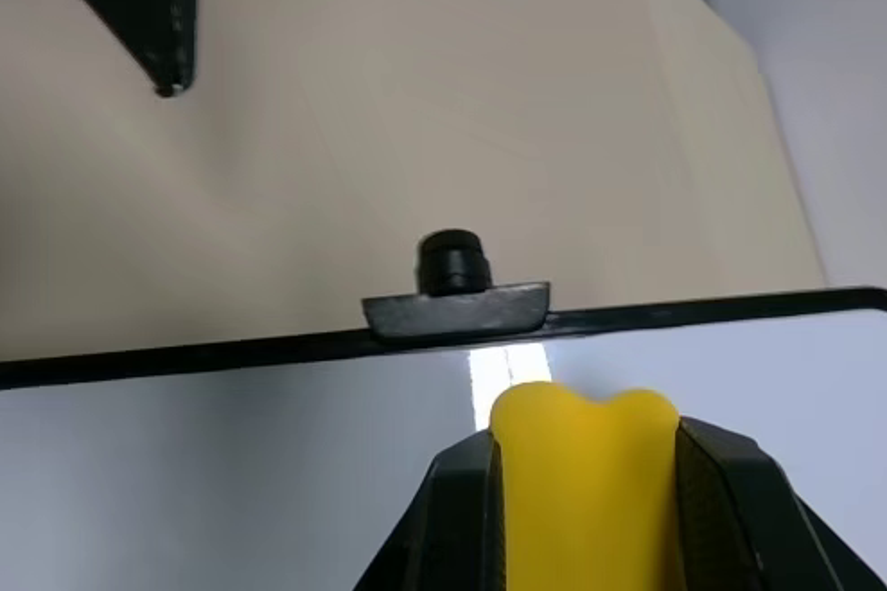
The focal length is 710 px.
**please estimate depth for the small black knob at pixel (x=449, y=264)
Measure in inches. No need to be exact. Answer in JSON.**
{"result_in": 4}

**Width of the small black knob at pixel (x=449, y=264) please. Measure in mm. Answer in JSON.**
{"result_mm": 11}

